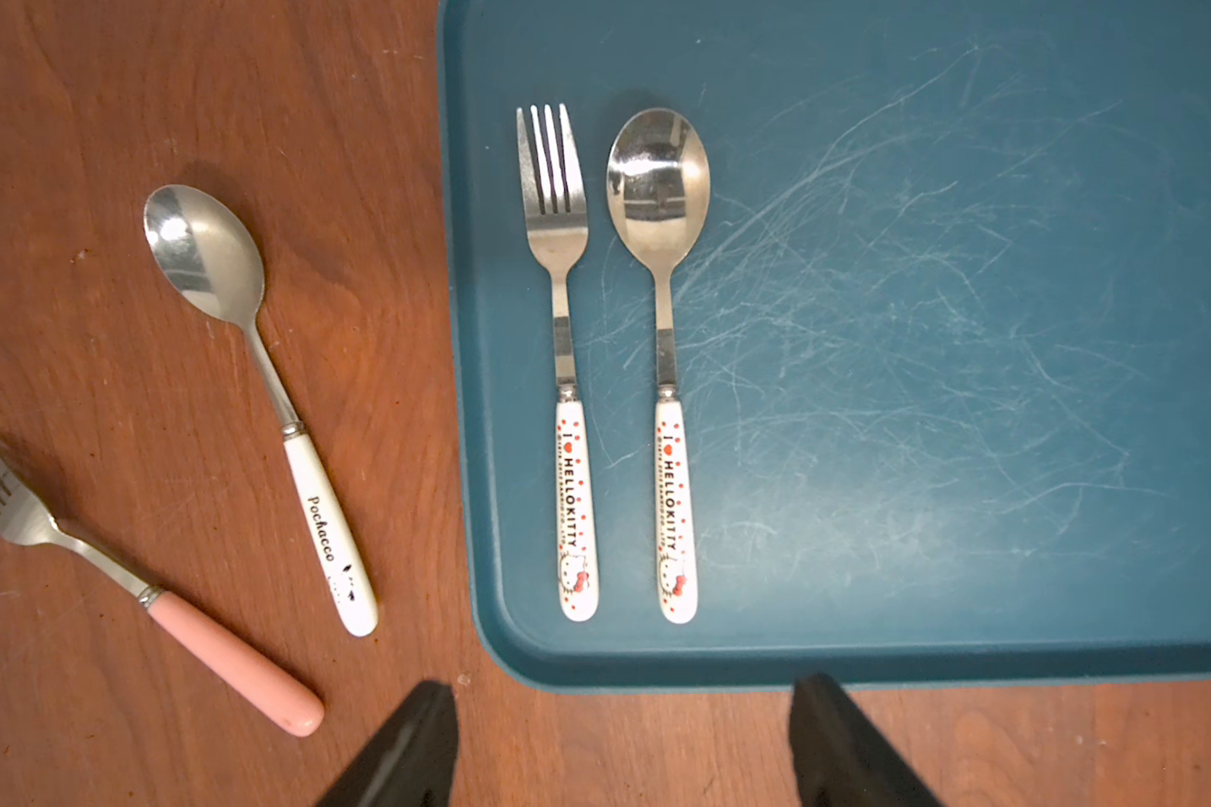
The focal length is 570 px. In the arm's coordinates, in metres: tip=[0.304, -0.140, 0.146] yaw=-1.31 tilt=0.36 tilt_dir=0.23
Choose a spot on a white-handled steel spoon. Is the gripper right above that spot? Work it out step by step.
White-handled steel spoon: pixel (324, 522)
Spot straight below the gripper: (630, 462)
Gap right in the picture: about -0.118 m
Gap up in the picture: about -0.020 m
Picture right, in the arm's axes = (cos(yaw), sin(yaw)) = (cos(-1.31), sin(-1.31)) = (0.258, -0.966)
Picture up, in the arm's axes = (-sin(yaw), cos(yaw)) = (0.966, 0.258)
Move = gap right * picture right + gap up * picture up = -0.118 * (0.258, -0.966) + (-0.020) * (0.966, 0.258) = (-0.050, 0.109) m
Goal = tip + move = (0.304, -0.140) + (-0.050, 0.109) = (0.254, -0.031) m
Distance to move = sqrt((-0.050)^2 + 0.109^2) = 0.120 m
Lined up (within 0.02 m)? 0.120 >= 0.02, so no
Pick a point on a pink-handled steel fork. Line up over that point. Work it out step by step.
Pink-handled steel fork: pixel (149, 596)
Spot straight below the gripper: (630, 462)
Gap right in the picture: about -0.193 m
Gap up in the picture: about -0.050 m
Picture right, in the arm's axes = (cos(yaw), sin(yaw)) = (cos(-1.31), sin(-1.31)) = (0.258, -0.966)
Picture up, in the arm's axes = (-sin(yaw), cos(yaw)) = (0.966, 0.258)
Move = gap right * picture right + gap up * picture up = -0.193 * (0.258, -0.966) + (-0.050) * (0.966, 0.258) = (-0.098, 0.174) m
Goal = tip + move = (0.304, -0.140) + (-0.098, 0.174) = (0.206, 0.034) m
Distance to move = sqrt((-0.098)^2 + 0.174^2) = 0.200 m
Lined up before the move (within 0.02 m)? 0.200 >= 0.02, so no
